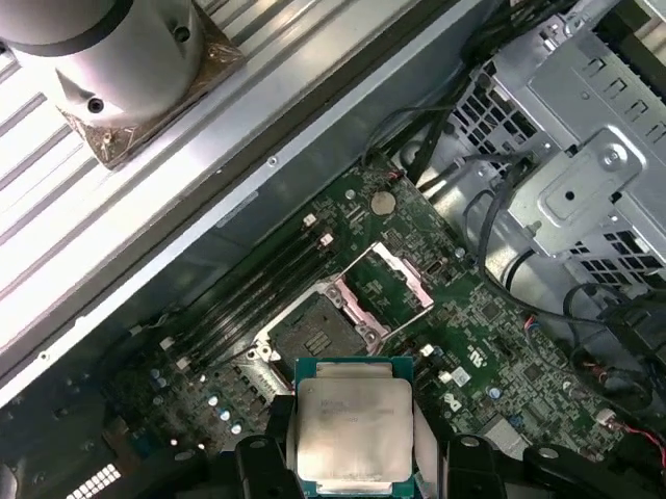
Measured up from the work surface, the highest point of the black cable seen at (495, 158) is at 6.5 centimeters.
